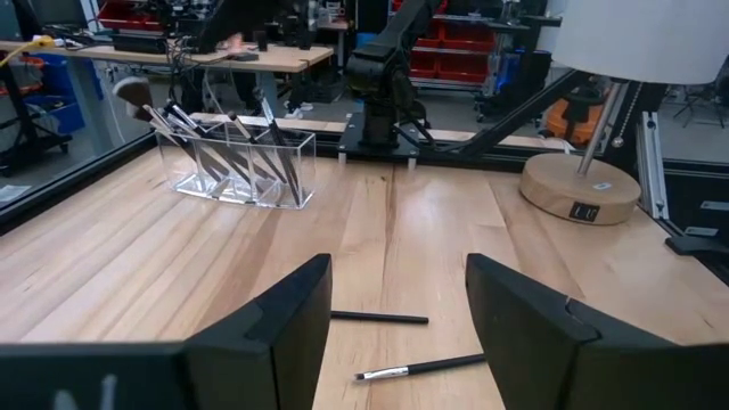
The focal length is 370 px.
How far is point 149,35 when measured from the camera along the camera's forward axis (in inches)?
69.72

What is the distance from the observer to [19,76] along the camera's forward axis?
2.31m

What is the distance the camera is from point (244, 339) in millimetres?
60

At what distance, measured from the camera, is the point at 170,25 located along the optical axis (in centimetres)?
210.2

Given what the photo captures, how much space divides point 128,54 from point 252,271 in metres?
1.90

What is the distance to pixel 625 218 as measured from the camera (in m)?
0.45

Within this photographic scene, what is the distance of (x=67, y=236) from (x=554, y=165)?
23.00 inches

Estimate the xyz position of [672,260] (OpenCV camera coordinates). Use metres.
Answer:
(0.324, 0.055, 0.388)

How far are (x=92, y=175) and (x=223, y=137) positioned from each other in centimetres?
19.1

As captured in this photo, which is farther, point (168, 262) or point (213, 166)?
point (213, 166)

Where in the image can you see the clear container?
[243, 167]

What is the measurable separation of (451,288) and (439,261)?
3.9 cm

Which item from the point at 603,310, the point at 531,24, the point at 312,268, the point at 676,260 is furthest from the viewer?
the point at 531,24

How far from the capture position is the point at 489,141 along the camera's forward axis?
0.55 m

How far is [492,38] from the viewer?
11.707ft

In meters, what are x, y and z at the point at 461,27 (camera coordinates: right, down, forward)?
(0.922, -1.764, 3.585)

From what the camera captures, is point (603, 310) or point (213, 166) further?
point (213, 166)

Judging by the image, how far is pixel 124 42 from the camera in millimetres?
1776
